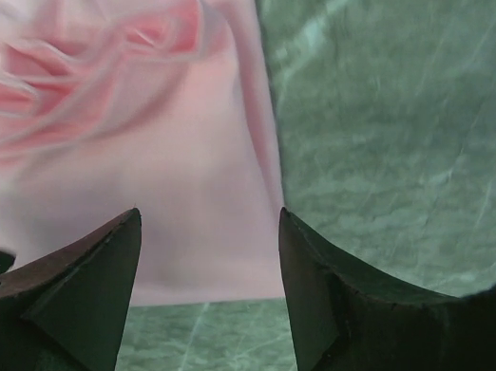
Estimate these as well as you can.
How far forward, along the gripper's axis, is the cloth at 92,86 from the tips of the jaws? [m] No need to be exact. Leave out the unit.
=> 0.10
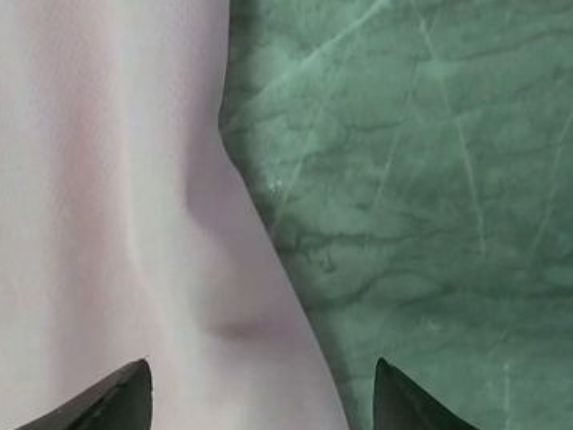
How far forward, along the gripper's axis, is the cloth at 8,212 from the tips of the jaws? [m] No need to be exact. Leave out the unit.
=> 0.06
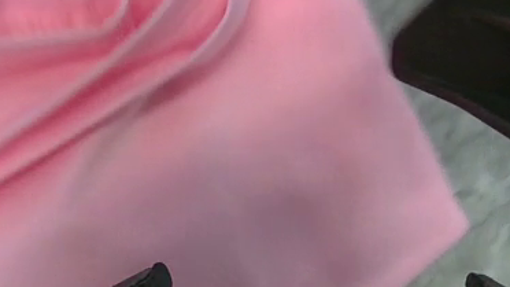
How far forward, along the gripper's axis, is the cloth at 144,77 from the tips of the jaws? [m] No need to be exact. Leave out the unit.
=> 0.08
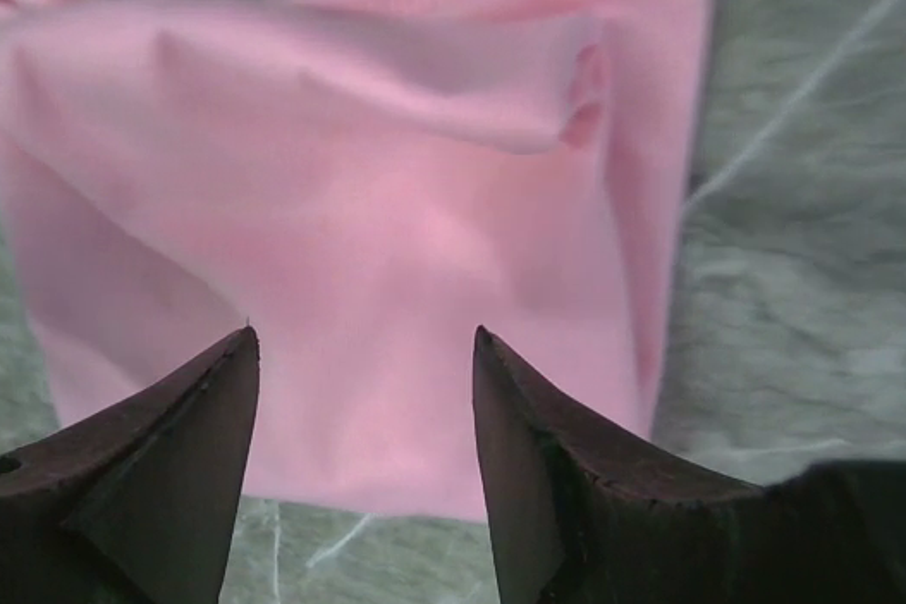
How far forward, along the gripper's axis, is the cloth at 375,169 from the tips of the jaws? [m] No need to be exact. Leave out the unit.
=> 0.06
